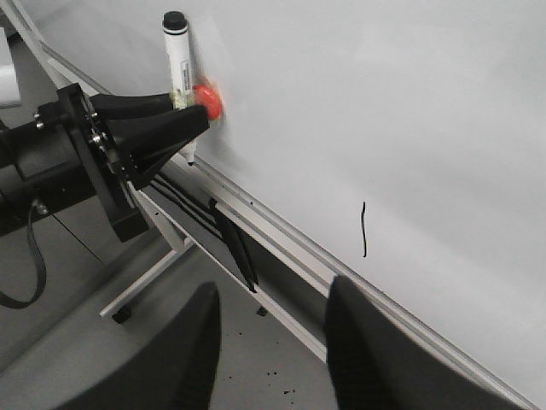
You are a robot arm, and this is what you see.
Looking through the camera, the spot at (467, 304) is about 25 centimeters away.
Along the camera's viewing axis, the spot at (182, 51) is 28 centimeters out.
The depth of the spot at (409, 234) exceeds that of the spot at (417, 51) by 9 centimeters.
Between the spot at (417, 51) and the spot at (409, 234), the distance is 12 centimeters.
Of the spot at (477, 101) and the spot at (297, 325), the one farther from the camera is the spot at (297, 325).
The z-distance from the camera to the spot at (370, 93) is 20 centimeters.
